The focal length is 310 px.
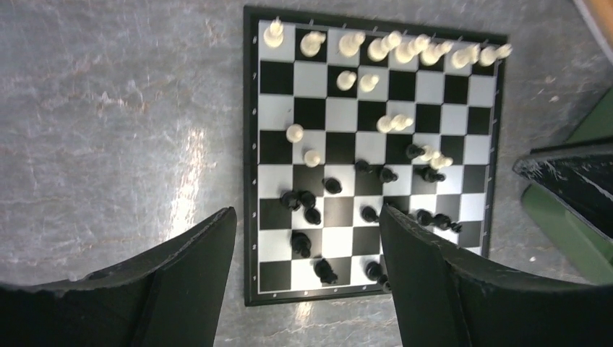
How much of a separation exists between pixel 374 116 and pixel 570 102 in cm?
27.2

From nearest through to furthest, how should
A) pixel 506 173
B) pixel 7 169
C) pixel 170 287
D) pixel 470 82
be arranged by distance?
1. pixel 170 287
2. pixel 7 169
3. pixel 470 82
4. pixel 506 173

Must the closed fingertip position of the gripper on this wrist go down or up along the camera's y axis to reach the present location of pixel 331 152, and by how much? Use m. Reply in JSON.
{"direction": "up", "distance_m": 0.040}

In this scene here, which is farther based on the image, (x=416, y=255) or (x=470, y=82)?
(x=470, y=82)

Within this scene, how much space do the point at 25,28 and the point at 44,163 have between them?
0.111 meters

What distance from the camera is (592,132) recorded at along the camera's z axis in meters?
0.381

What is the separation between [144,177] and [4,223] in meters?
0.119

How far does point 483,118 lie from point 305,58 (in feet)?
0.675

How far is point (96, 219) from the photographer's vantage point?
284 mm

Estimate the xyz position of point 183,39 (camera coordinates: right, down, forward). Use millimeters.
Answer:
(-116, -122, 281)

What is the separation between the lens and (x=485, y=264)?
0.080 meters

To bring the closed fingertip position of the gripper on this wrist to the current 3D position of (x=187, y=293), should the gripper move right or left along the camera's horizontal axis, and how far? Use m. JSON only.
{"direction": "left", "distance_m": 0.033}

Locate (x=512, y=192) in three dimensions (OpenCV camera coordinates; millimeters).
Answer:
(248, 23, 381)

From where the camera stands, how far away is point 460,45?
0.323 m

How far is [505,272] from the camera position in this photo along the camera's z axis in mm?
72

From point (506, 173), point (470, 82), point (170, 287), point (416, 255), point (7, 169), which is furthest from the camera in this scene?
point (506, 173)

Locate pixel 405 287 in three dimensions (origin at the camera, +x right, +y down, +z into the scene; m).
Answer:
(0.033, 0.040, 0.111)

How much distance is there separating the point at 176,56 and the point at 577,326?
31.5 cm

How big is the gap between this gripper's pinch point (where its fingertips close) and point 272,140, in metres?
0.157

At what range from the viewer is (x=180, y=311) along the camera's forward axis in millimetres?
84

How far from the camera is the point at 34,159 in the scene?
267mm

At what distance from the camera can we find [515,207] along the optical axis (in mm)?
385

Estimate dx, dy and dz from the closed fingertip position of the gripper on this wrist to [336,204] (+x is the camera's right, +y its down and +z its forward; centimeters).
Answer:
(2.7, 1.2, 16.5)

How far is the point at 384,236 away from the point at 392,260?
0.017m

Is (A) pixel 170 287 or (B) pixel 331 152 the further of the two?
(B) pixel 331 152

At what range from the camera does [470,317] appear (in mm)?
66

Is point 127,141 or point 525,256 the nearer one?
point 127,141
